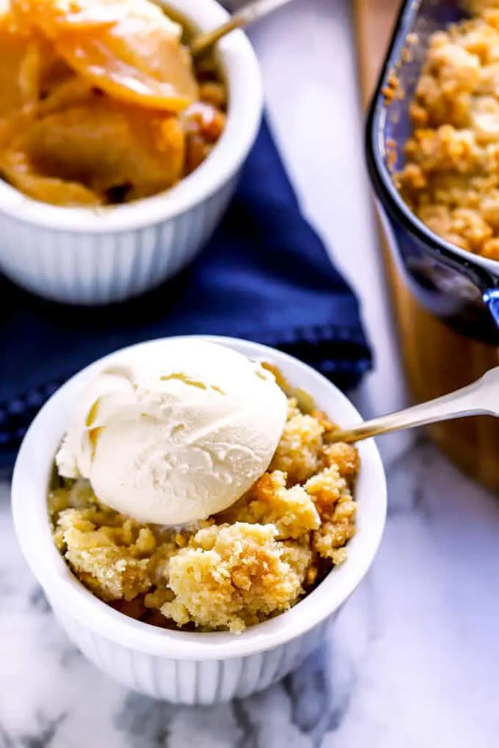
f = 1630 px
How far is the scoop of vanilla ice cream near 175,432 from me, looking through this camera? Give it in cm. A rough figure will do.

The scoop of vanilla ice cream near 175,432 lies at roughly 40 cm from the camera.

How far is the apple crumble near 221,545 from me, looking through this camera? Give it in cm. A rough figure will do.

The apple crumble near 221,545 lies at roughly 39 cm from the camera.

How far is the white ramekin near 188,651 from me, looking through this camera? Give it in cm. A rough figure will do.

The white ramekin near 188,651 lies at roughly 39 cm from the camera.

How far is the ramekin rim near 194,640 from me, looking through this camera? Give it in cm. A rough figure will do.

The ramekin rim near 194,640 lies at roughly 39 cm from the camera.

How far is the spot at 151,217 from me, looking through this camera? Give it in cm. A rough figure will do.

The spot at 151,217 lies at roughly 47 cm from the camera.

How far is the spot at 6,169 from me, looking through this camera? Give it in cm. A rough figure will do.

The spot at 6,169 lies at roughly 47 cm from the camera.

